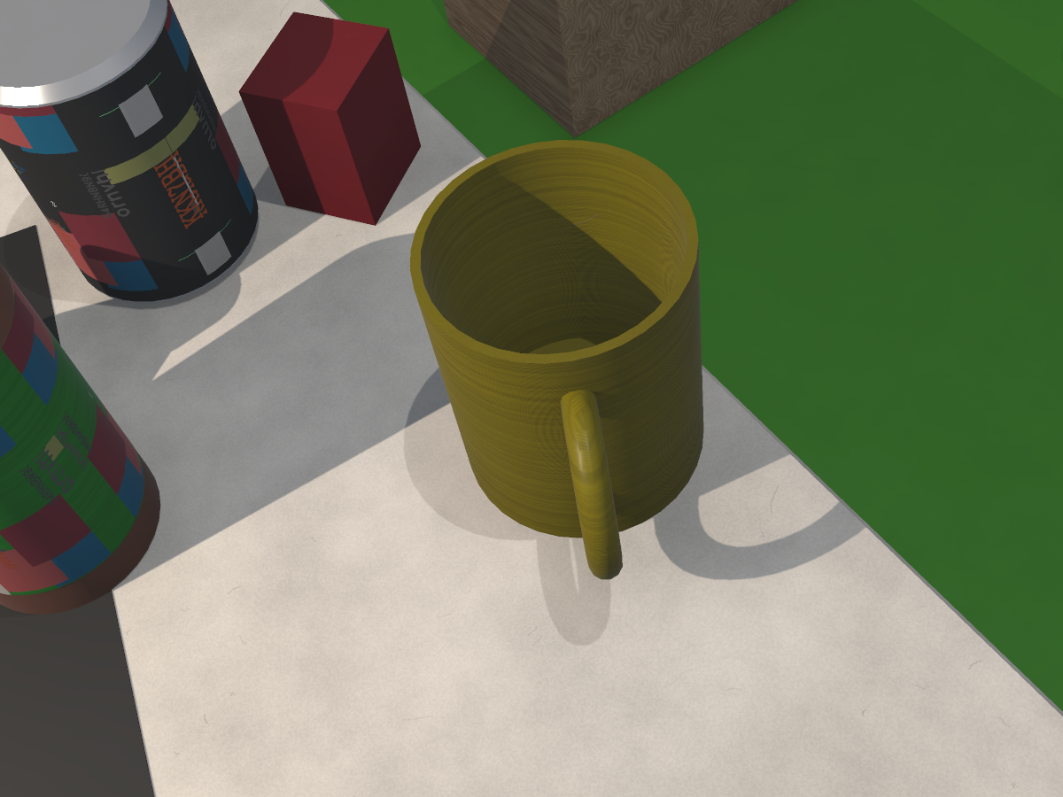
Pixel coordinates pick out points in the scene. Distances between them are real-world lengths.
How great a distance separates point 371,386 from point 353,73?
113 mm

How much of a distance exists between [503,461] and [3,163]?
29.6 centimetres

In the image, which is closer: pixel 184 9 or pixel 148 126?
pixel 148 126

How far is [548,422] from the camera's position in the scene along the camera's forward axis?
363 millimetres

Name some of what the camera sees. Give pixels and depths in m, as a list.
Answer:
- block (332, 116): 0.460 m

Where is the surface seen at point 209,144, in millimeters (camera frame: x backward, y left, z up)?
(-463, 115, 91)

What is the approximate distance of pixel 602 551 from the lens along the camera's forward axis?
0.350 metres

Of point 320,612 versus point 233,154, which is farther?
point 233,154

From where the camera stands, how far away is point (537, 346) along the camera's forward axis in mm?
458

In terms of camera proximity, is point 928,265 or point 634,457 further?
point 928,265

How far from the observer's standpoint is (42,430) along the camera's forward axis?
371 millimetres

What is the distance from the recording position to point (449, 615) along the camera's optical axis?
410mm

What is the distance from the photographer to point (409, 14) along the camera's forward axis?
1.783 meters

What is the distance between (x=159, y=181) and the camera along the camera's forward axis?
0.450 metres

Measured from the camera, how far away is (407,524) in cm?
43.1

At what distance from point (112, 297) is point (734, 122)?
1.208 m

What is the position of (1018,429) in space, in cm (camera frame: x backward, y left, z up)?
(-131.0, -49.2, -3.1)

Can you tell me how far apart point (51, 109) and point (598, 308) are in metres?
0.188
